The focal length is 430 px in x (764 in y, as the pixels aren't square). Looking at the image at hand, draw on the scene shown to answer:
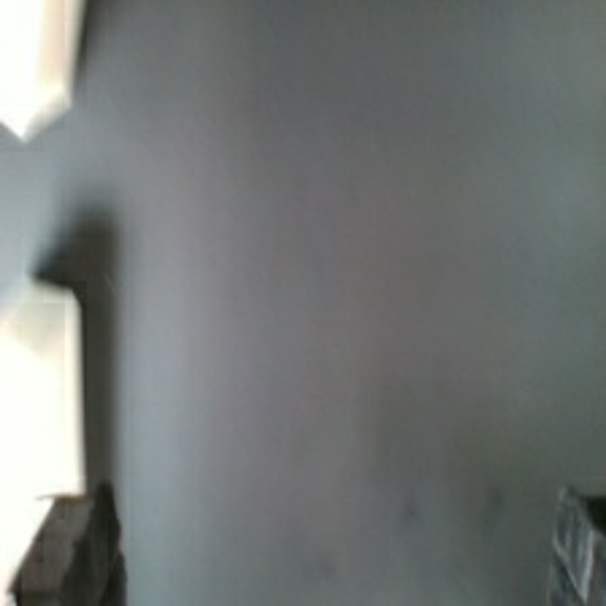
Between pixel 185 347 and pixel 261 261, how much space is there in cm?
4.0

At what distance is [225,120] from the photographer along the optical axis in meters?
0.161

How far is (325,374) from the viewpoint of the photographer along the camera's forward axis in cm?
18.6

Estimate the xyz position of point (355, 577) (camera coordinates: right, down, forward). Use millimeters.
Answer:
(24, 77, 211)

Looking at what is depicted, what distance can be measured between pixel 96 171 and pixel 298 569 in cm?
13.6

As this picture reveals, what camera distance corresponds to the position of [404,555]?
0.208 metres

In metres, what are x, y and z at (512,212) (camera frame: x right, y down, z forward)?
(0.081, -0.019, 0.169)

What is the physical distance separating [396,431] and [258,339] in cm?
6.6

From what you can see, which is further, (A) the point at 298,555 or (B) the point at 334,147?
(A) the point at 298,555

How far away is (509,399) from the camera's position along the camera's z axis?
187 mm

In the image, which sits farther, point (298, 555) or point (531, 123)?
point (298, 555)

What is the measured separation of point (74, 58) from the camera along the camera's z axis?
0.155 metres

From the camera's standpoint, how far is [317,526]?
0.204 metres

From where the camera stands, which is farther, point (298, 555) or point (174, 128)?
point (298, 555)

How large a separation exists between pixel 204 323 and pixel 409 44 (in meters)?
0.102

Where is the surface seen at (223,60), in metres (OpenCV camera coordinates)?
(-0.031, -0.049, 0.156)

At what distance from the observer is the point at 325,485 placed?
19.9cm

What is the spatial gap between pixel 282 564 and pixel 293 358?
2.51 inches

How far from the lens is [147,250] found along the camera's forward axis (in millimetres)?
172

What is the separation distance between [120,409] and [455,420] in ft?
0.487

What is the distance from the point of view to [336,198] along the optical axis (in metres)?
0.168
